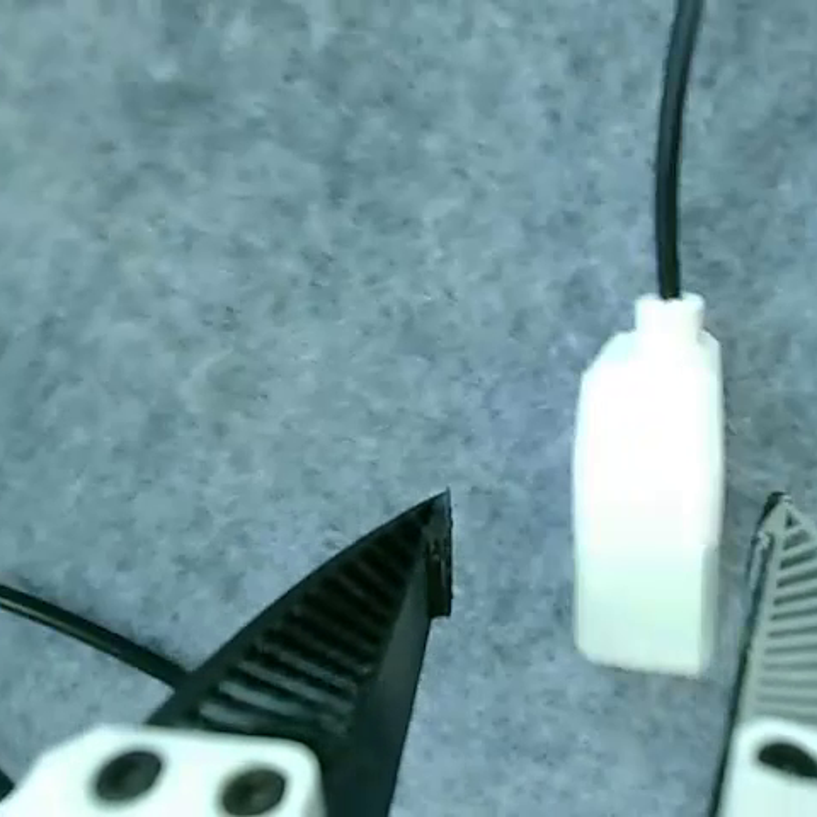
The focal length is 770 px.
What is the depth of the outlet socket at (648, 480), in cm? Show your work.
Actual span ~ 6.1 cm
Edges: (648, 295), (648, 671)
Apparent span = 671 - 295 = 376 px
Distance = focal length * actual span / apparent span = 770 * 6.1 / 376 = 12.5 cm
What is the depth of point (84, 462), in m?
0.15
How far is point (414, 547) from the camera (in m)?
0.12
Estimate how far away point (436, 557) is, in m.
0.12
